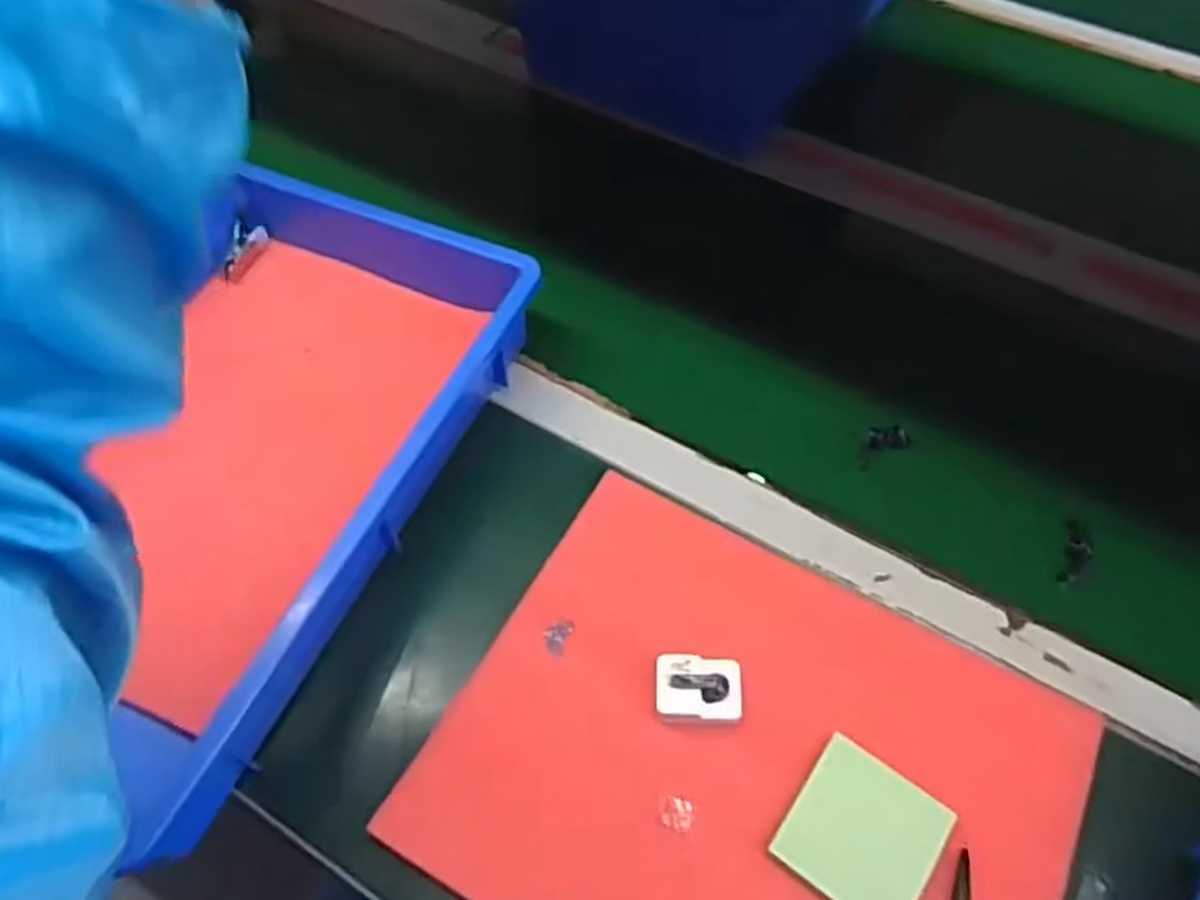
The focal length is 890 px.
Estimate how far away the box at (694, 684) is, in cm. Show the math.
Opposite edges: (655, 688), (742, 688)
True span ≈ 5.2 cm
Apparent span = 742 − 655 = 87 px
Distance from the camera = focal length × true span / apparent span = 890 × 5.2 / 87 = 53.2 cm
